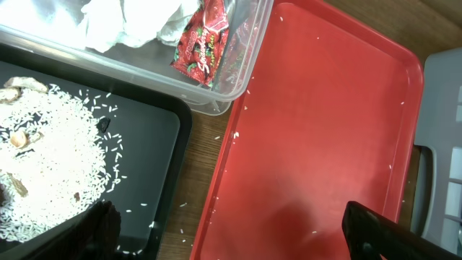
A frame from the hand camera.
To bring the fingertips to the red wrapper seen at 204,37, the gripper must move 3.2cm left, 5.0cm up and 22.2cm forward.
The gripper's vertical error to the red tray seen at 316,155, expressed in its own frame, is 10.4cm down.
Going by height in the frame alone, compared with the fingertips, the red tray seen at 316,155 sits higher.
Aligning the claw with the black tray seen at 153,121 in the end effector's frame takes 8.9cm left and 3.6cm down.
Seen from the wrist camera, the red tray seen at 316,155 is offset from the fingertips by 11.9cm right.
